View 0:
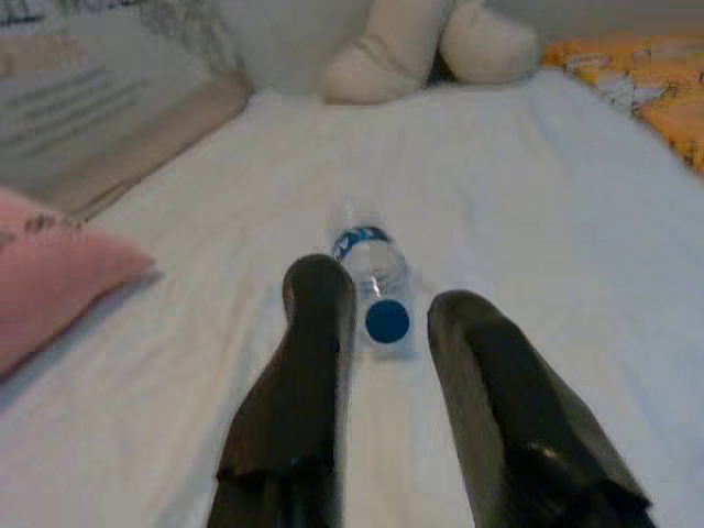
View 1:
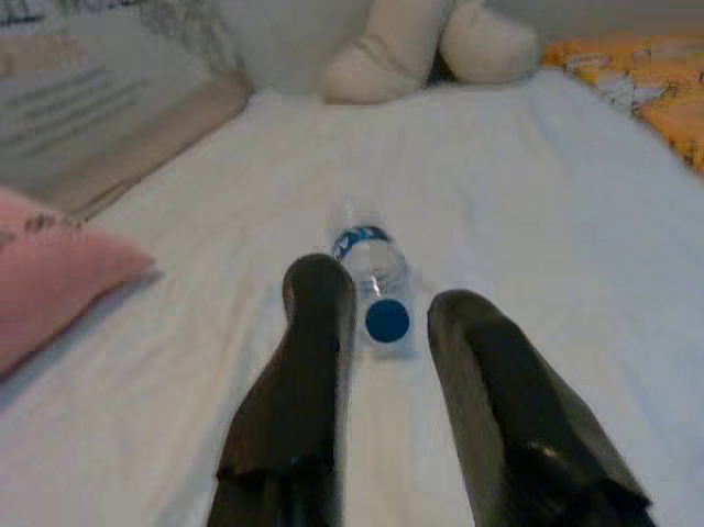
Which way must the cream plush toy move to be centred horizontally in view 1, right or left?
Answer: Left.
